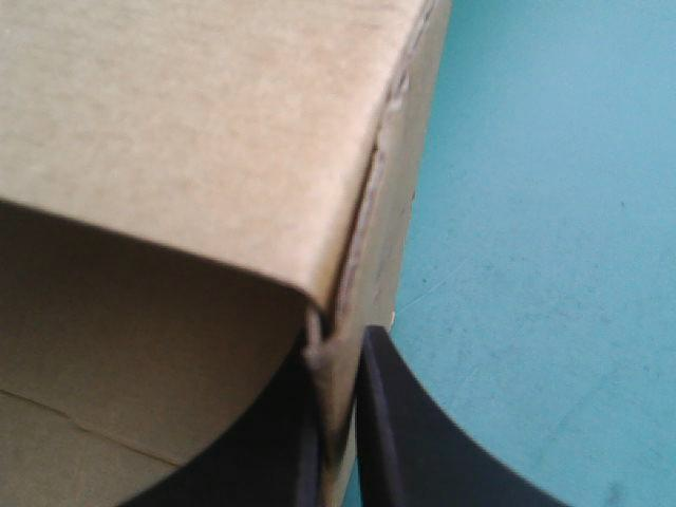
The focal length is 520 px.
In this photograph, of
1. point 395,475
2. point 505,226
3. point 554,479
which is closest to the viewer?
point 395,475

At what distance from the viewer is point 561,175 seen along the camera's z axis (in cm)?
29.0

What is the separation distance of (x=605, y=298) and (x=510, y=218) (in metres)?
0.059

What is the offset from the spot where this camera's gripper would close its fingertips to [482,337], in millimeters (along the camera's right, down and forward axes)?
(67, 19, 125)

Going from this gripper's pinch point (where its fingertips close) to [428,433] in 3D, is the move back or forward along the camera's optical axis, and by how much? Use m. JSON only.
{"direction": "back", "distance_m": 0.045}

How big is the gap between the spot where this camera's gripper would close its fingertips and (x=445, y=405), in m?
0.129

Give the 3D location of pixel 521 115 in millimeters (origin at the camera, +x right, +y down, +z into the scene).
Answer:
(109, -67, 311)

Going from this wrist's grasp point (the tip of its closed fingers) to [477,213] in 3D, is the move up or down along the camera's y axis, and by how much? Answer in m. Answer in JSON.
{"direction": "up", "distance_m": 0.040}

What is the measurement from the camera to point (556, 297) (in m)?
0.256

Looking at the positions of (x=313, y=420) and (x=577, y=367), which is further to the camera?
(x=577, y=367)

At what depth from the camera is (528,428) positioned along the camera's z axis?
0.228m

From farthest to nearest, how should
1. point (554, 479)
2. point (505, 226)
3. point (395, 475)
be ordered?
1. point (505, 226)
2. point (554, 479)
3. point (395, 475)

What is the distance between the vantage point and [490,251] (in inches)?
10.58

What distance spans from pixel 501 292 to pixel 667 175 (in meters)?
0.120

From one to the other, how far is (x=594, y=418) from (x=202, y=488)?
21.6 centimetres

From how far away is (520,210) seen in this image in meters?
0.280

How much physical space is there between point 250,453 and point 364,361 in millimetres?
35

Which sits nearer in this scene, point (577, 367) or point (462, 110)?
point (577, 367)

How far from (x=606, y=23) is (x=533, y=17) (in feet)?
0.152

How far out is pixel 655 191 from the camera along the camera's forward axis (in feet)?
0.928

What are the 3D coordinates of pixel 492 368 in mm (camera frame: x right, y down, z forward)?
(72, 64, 241)

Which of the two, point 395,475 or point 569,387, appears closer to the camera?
point 395,475

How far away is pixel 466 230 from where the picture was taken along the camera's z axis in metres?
0.275

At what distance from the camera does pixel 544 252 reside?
268mm

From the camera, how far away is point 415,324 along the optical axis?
0.252 meters

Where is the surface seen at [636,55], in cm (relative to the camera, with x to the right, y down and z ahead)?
(18.8, -10.9, 33.0)
